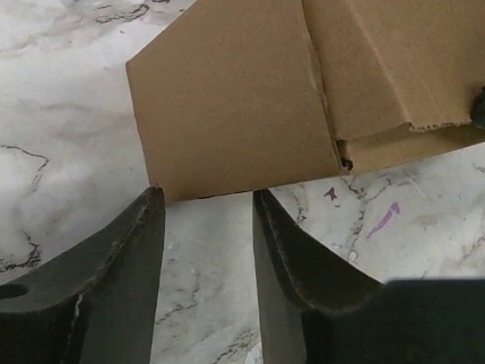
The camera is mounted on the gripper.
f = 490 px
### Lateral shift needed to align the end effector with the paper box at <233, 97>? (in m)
Right by 0.008 m

